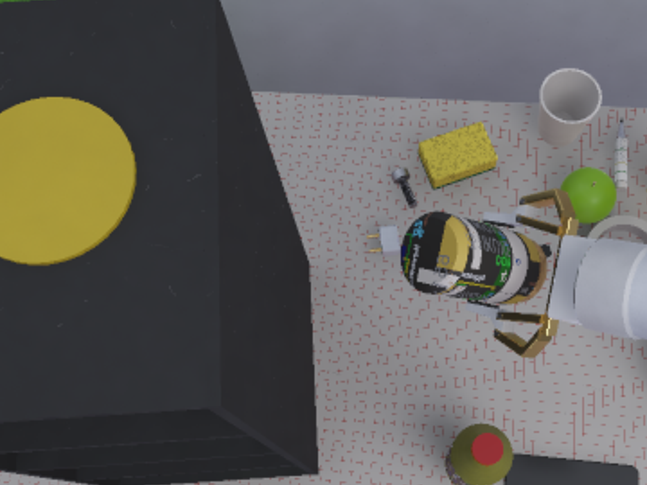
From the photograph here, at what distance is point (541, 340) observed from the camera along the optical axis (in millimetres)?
704

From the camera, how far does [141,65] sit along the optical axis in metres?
0.540

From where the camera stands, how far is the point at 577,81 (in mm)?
1074

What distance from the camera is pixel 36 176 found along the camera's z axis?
1.698ft

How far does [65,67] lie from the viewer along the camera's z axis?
0.544 m

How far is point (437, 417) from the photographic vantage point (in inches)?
40.49

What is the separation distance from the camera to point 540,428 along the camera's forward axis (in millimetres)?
1014

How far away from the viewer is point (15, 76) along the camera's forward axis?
0.545 metres
